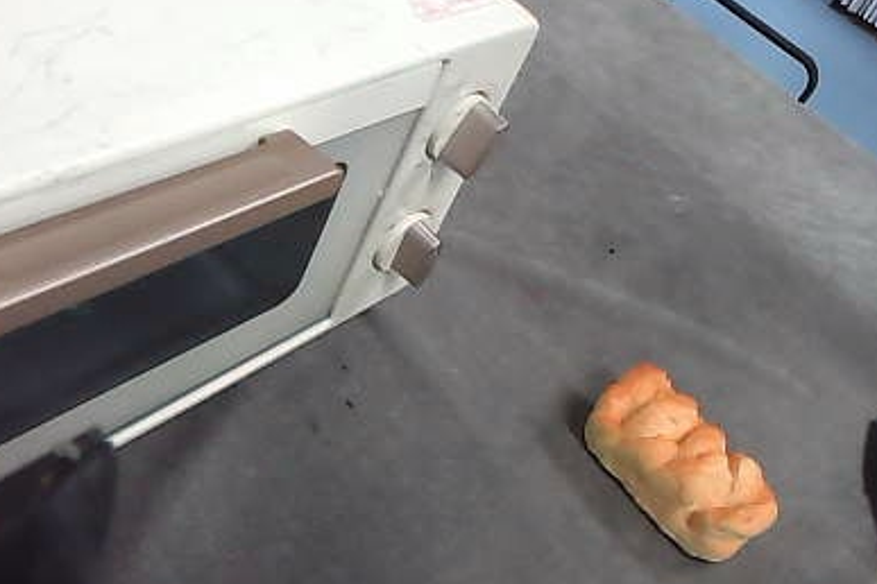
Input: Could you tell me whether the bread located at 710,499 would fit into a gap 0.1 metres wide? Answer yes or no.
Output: Yes.
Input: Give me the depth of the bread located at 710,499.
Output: 50.9 centimetres.
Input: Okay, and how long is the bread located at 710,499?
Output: 10.2 centimetres.
